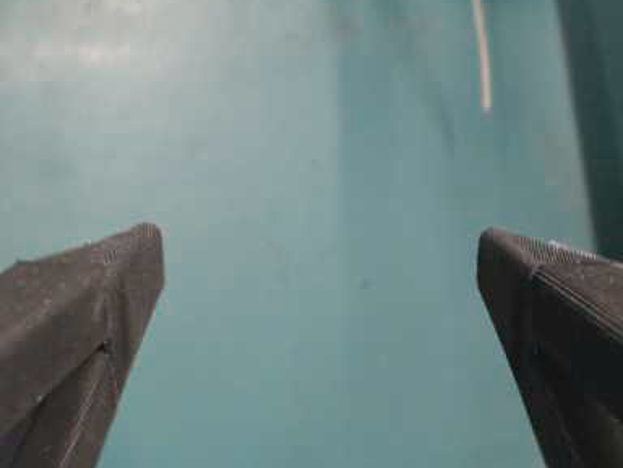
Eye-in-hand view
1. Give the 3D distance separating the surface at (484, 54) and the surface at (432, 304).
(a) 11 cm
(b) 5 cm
(a)
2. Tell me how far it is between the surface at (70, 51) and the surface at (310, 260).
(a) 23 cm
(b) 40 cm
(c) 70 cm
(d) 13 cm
(d)
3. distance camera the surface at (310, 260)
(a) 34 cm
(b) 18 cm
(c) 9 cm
(a)
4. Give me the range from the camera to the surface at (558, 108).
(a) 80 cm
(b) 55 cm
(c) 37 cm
(c)
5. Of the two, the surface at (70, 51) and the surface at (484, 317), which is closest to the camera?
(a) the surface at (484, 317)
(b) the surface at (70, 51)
(a)
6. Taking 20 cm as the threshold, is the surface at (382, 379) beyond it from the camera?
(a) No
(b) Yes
(b)
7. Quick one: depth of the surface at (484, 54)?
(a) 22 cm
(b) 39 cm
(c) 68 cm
(b)
